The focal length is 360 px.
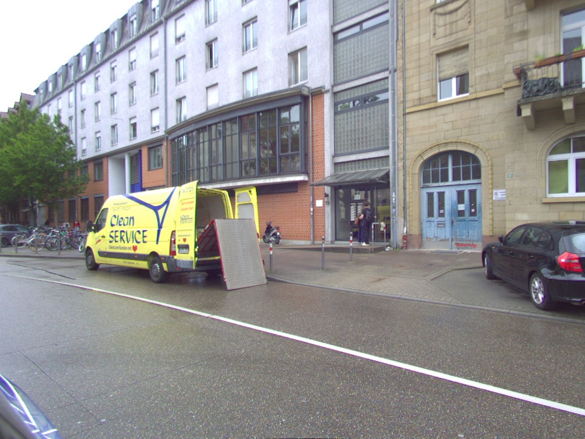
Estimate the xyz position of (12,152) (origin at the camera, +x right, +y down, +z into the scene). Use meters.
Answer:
(-24.42, -5.67, 33.11)

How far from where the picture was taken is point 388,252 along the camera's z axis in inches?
549

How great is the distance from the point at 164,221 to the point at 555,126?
11.6 meters

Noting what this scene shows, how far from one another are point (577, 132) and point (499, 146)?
84.9 inches

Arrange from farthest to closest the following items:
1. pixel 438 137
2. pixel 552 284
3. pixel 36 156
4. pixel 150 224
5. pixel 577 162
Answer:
pixel 36 156, pixel 438 137, pixel 577 162, pixel 150 224, pixel 552 284

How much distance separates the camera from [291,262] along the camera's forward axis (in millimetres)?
12299

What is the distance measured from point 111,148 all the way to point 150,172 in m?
7.70

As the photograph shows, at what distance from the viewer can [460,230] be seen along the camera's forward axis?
13282 mm

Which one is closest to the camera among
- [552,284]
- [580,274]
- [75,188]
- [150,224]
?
[580,274]

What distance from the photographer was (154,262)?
9.55m

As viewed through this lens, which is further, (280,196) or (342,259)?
(280,196)

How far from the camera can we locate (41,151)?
30.2 m

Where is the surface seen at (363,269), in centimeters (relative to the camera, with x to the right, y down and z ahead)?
(208, 140, 1056)

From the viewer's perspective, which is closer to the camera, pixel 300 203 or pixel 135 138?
pixel 300 203

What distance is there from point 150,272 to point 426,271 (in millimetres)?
7376

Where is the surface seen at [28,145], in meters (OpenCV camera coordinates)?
(-21.04, -5.71, 30.11)

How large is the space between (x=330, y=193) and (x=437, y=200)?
16.3 feet

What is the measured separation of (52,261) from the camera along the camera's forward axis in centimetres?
1616

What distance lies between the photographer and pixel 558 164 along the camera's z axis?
36.5 feet

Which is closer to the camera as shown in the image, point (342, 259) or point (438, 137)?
point (342, 259)

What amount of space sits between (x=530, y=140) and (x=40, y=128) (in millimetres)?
35166

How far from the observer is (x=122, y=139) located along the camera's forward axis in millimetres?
31815

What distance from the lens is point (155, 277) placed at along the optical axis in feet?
31.4
